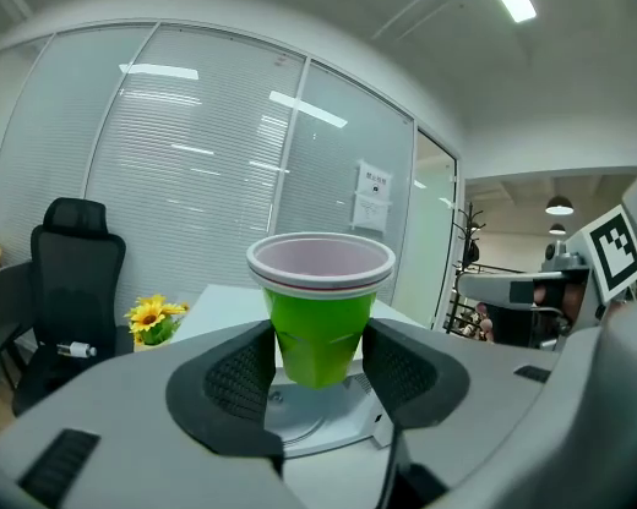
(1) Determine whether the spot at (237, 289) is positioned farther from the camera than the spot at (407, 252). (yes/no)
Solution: no
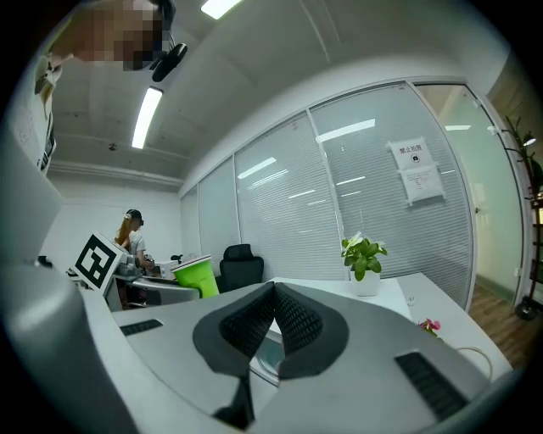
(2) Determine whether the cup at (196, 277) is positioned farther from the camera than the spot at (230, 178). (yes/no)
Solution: no
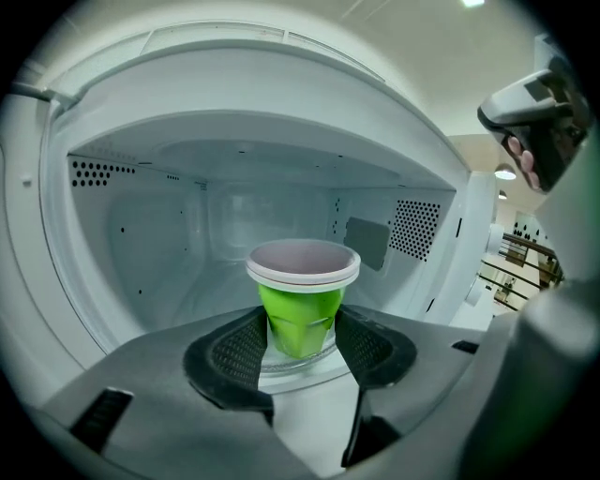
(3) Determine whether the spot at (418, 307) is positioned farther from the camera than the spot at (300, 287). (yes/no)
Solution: yes
